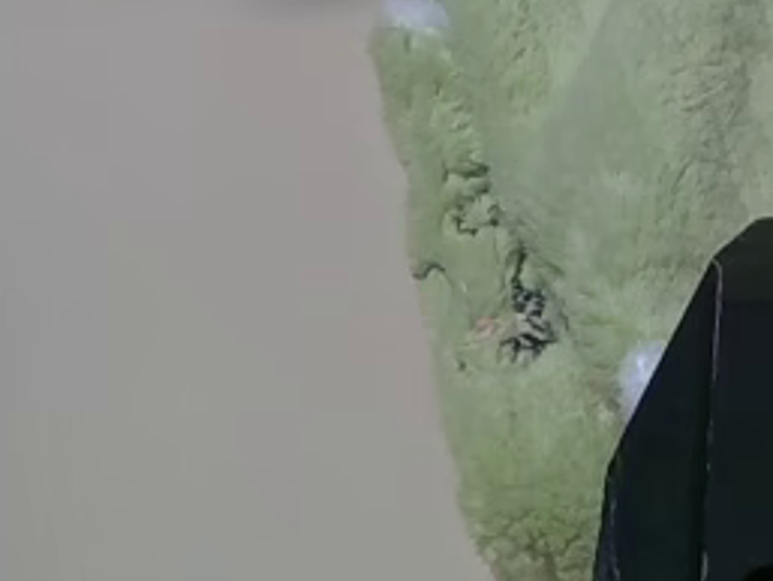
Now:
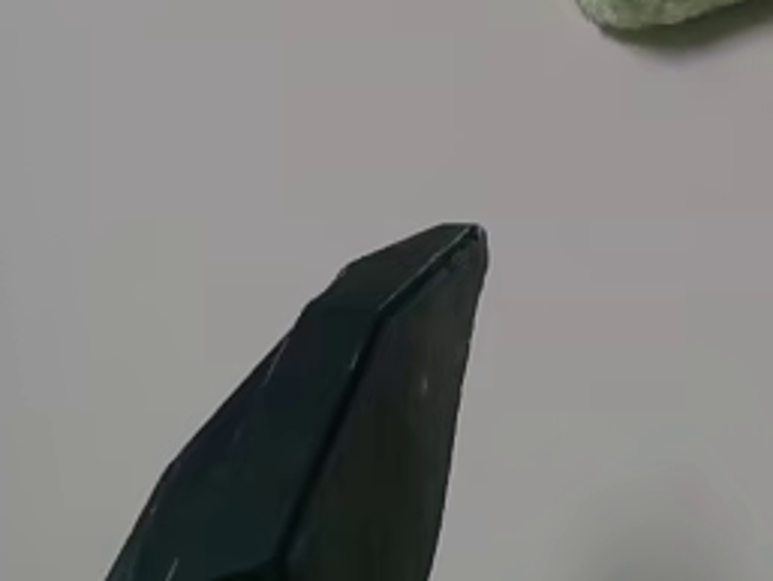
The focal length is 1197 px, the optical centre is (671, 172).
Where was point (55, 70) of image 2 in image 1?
[160, 282]
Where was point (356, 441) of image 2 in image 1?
on the gripper
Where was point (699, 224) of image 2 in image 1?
out of view
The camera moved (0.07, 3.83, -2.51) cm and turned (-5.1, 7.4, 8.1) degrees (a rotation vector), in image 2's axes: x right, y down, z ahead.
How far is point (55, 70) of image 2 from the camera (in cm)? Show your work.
In image 1: (160, 282)
Lens distortion: small
Without the rotation = (160, 282) rotated by (5.1, -7.4, -8.1) degrees = (-15, 265)
Shift in y = 265 − 70 = 195 px
Pixels from centre = 265 − 172 = 93 px
Depth = (focal length × move down − pixels from centre × move ahead) ÷ shift = (1197 × 3.83 − 93 × (-2.51)) ÷ 195 = (4584.51 − (-233.43)) ÷ 195 = 4817.94 ÷ 195 = 24.7 cm
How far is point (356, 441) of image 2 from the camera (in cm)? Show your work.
In image 1: it moves with the camera, so can't triangulate
Depth by eye ≈ 8.9 cm
